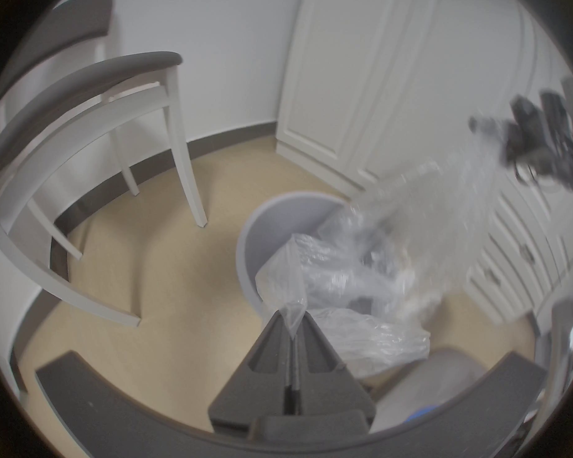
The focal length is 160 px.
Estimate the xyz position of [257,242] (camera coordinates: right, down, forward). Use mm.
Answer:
(-44, 20, 242)

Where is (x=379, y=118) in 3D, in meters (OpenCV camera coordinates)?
(0.301, -0.361, 0.412)

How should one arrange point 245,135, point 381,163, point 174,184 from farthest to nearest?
point 245,135 > point 174,184 > point 381,163

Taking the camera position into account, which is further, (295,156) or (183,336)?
(295,156)

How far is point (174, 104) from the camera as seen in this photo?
204 millimetres

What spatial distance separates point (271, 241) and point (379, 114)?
0.53 metres

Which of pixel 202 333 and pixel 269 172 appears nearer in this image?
pixel 202 333

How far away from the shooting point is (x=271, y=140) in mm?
930

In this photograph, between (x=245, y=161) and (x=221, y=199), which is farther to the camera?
(x=245, y=161)

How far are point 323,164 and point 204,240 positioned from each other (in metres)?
0.56

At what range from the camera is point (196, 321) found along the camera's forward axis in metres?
0.31

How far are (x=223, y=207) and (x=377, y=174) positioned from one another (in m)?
0.57

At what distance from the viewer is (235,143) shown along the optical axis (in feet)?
2.71

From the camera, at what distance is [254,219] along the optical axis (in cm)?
20.8

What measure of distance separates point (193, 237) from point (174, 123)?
31.6cm

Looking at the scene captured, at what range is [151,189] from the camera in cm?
53.0

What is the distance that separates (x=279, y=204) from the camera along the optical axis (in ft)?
0.81

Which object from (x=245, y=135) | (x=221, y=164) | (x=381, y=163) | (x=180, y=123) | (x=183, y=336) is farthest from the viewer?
(x=245, y=135)

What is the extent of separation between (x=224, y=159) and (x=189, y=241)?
1.568 feet

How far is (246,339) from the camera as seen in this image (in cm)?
30.9

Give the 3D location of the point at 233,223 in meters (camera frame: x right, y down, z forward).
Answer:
(-0.168, -0.018, 0.500)

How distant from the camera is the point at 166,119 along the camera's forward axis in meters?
0.22

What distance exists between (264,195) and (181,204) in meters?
0.31
